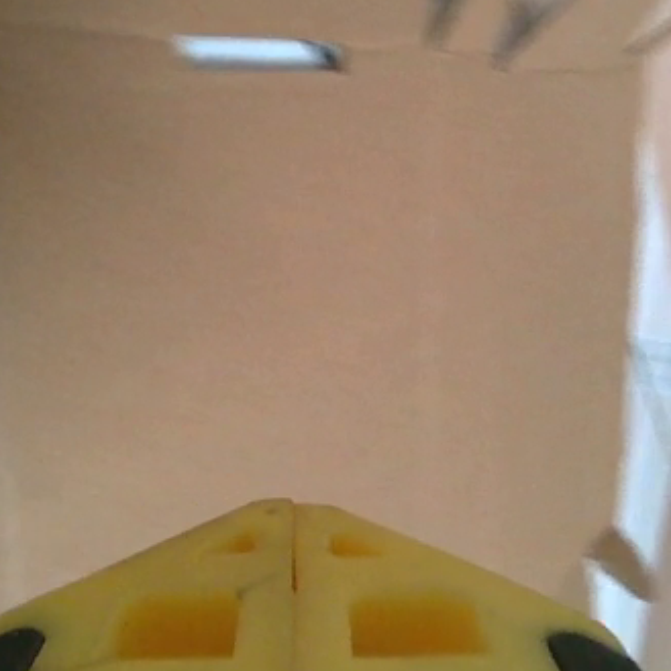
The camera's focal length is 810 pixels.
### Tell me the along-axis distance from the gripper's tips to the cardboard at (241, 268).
Projected onto the approach axis, the distance from the fingertips to the cardboard at (241, 268) comes to 9.1 cm.

